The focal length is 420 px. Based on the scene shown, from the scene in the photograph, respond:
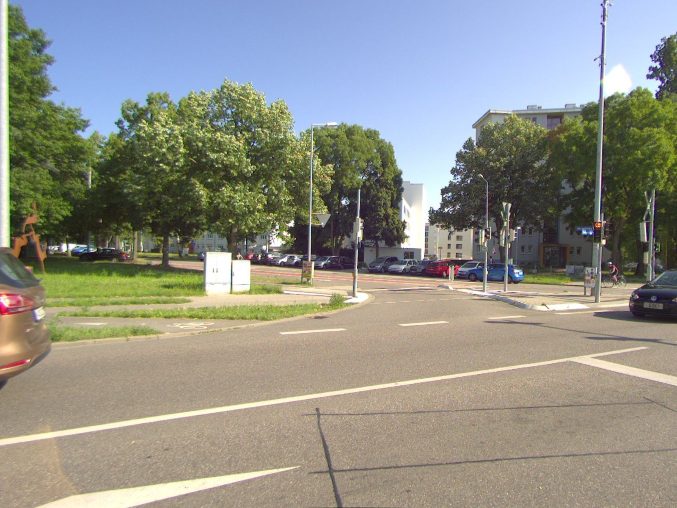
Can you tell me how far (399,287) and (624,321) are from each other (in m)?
11.6

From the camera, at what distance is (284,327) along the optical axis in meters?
8.70

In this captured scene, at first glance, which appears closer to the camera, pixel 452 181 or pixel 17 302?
pixel 17 302

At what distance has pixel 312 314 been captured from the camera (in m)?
10.7

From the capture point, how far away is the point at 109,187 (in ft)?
117

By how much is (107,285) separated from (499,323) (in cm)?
811

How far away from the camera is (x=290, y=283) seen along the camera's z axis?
20.6 meters

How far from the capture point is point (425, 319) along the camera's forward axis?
10015 millimetres

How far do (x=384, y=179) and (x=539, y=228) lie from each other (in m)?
24.9

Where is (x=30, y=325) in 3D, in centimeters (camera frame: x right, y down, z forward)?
(-282, 64, 395)

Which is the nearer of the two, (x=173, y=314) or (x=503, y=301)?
(x=173, y=314)

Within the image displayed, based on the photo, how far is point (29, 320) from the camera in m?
3.96

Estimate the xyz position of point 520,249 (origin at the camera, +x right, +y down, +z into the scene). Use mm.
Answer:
(27744, -580, 62173)

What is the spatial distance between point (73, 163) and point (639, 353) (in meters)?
47.9

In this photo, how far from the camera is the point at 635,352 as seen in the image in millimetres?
6651

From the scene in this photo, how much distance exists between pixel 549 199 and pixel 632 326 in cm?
4591

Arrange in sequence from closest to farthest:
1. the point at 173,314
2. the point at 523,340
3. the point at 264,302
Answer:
the point at 523,340 → the point at 173,314 → the point at 264,302

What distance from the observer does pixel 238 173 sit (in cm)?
2462

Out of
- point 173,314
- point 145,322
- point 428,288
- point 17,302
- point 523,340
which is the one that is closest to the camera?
point 17,302

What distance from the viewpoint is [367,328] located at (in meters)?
8.72

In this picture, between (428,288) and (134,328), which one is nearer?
(134,328)

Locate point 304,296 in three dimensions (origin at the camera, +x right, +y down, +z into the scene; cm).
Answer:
(-119, 149, 1512)

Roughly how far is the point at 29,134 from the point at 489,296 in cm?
3471
